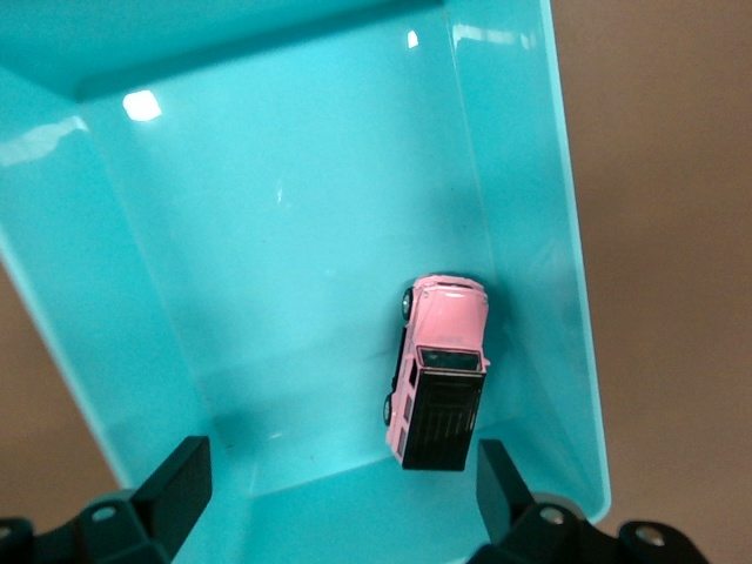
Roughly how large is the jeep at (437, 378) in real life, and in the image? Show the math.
True span ~ 13.5 cm
Edge pixels: (421, 471), (456, 278)
Apparent span = sqrt((456 - 421)**2 + (471 - 278)**2) = 196 px
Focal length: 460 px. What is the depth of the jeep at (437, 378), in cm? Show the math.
Distance from the camera = focal length * true span / apparent span = 460 * 13.5 / 196 = 31.7 cm
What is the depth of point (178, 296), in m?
0.303
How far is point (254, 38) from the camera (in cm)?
26.0
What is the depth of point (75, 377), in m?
0.194
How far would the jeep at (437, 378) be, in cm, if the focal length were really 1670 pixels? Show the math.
Distance from the camera = focal length * true span / apparent span = 1670 * 13.5 / 196 = 115.0 cm
